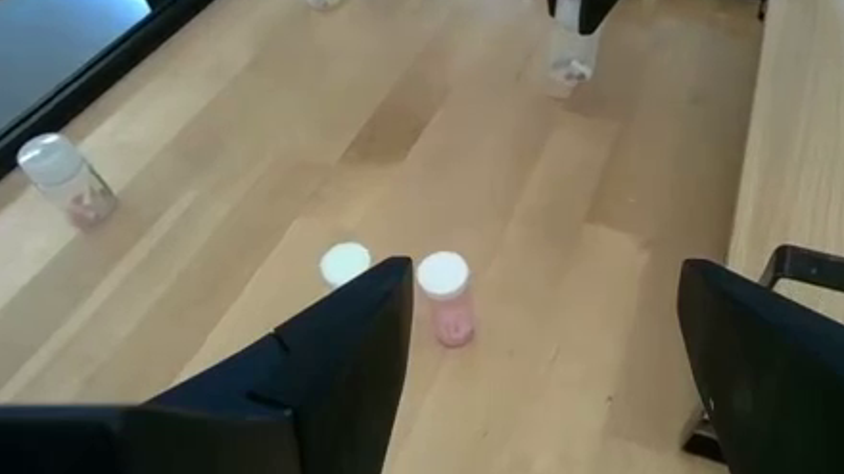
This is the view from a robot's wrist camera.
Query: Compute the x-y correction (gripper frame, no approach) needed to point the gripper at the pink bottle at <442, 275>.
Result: Left: 35 millimetres and down: 97 millimetres.
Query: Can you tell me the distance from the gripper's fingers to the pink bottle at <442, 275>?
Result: 216 millimetres.
